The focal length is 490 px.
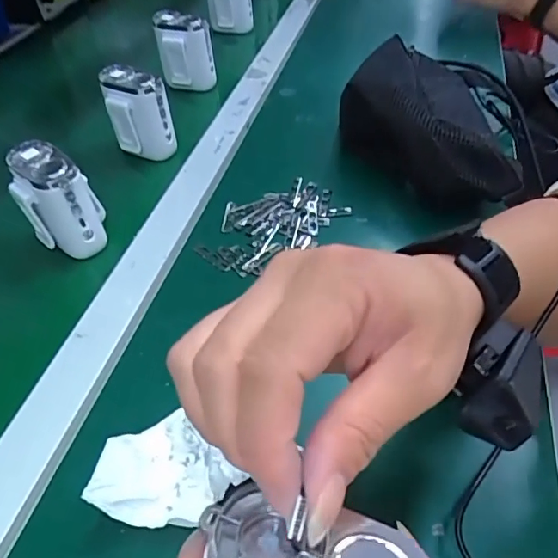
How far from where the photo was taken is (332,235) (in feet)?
1.469

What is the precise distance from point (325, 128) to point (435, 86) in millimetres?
162

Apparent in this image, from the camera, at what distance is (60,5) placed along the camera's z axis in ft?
2.830

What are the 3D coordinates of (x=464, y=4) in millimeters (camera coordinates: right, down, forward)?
(290, -426, 766)

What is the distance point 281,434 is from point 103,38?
1.154 metres

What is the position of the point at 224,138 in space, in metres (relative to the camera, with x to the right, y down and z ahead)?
(-0.060, -0.157, 0.565)

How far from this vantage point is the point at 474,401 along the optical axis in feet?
0.682

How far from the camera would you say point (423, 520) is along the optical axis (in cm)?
27.1

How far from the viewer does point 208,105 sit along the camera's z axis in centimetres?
68.6

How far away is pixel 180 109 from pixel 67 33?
0.375 metres

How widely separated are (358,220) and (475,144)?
0.388ft

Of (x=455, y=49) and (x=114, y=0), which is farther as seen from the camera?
(x=114, y=0)

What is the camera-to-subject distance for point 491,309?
0.204 meters

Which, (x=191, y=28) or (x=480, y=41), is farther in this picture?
(x=480, y=41)

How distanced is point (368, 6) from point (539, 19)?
32.8 centimetres

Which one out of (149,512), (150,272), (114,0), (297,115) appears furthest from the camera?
(114,0)

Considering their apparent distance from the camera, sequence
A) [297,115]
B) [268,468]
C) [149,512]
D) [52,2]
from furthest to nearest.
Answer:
1. [52,2]
2. [297,115]
3. [149,512]
4. [268,468]

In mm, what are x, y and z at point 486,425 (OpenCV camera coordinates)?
(89, 63, 206)

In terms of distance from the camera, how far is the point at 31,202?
0.401m

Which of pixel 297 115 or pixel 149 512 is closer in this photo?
pixel 149 512

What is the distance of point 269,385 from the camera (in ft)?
0.444

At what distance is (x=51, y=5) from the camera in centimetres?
84.7

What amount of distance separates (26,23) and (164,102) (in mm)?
538
